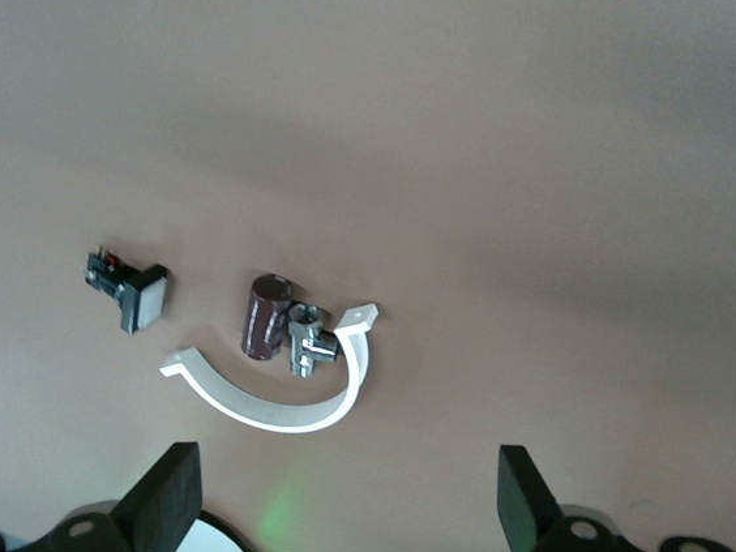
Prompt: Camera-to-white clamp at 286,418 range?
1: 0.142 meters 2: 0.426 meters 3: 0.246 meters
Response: 2

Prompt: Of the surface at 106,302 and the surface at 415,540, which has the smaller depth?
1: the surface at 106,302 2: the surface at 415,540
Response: 1

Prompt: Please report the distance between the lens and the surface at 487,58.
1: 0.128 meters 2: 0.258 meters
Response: 2

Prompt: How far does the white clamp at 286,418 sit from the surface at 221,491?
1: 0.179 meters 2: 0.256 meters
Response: 1

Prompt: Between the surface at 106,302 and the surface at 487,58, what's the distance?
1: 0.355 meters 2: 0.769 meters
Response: 1

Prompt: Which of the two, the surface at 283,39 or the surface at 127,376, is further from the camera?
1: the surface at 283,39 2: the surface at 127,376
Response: 2

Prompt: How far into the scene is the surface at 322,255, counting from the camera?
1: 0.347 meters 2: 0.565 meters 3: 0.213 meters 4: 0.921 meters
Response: 1

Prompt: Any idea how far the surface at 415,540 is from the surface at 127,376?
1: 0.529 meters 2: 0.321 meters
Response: 2

